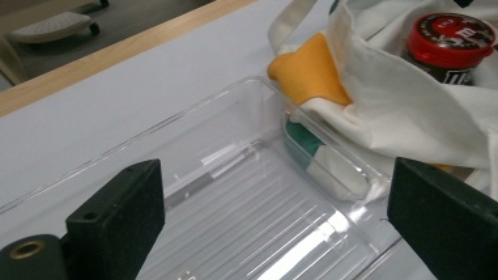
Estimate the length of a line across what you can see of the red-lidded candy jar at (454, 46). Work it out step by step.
Physical size ≈ 6.2 cm
Edges: (420, 20), (477, 63)
Size in pixels = √((477 - 420)² + (63 - 20)²) = 71 px
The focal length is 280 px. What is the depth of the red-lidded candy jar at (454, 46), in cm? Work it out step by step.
Distance = focal length · physical size / size in pixels = 280 · 6.2 / 71 = 24.5 cm
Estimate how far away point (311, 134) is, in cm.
23.8
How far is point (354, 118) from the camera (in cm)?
21.3
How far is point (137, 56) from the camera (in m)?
0.398
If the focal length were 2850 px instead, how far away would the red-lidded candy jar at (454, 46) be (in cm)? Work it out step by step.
Distance = focal length · physical size / size in pixels = 2850 · 6.2 / 71 = 248.9 cm
